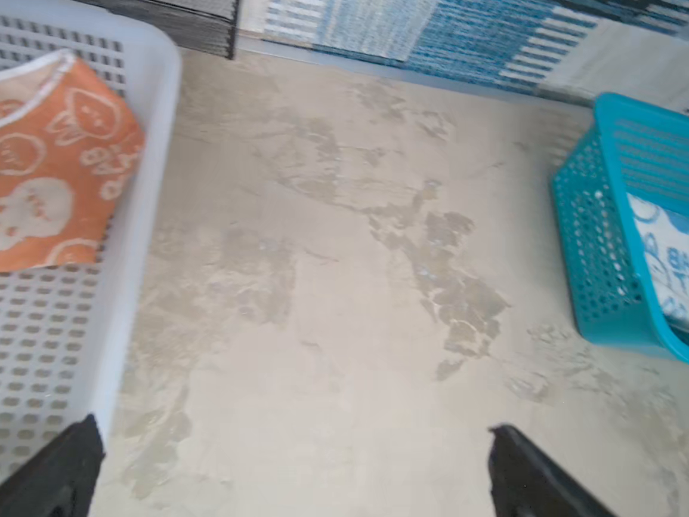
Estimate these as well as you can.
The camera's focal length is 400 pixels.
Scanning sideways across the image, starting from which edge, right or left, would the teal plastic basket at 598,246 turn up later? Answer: left
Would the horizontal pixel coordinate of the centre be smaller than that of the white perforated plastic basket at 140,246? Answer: no
